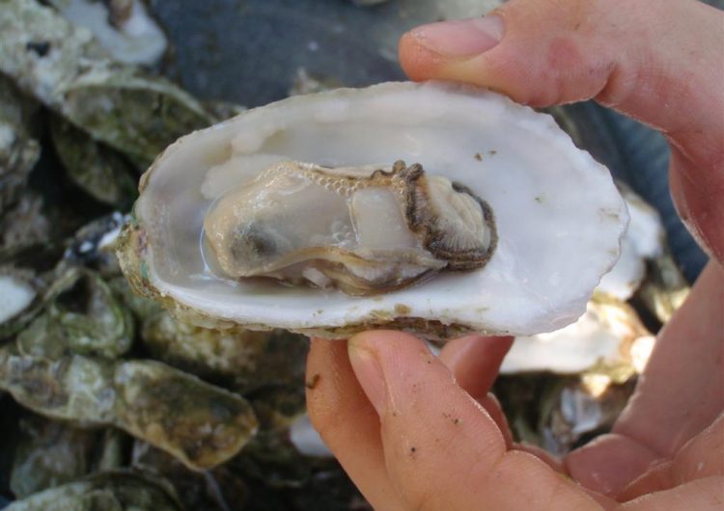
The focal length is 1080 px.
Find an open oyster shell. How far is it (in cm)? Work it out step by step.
Pixel: (389, 129)
Endpoints: (126, 226), (625, 210)
Size in the image = √((625 - 126)² + (226 - 210)²) = 499 px
Actual size ≈ 8.2 cm
Depth = focal length · actual size / size in the image = 1080 · 8.2 / 499 = 17.7 cm
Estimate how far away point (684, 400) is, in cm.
23.1
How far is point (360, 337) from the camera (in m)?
0.162
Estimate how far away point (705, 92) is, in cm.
17.7
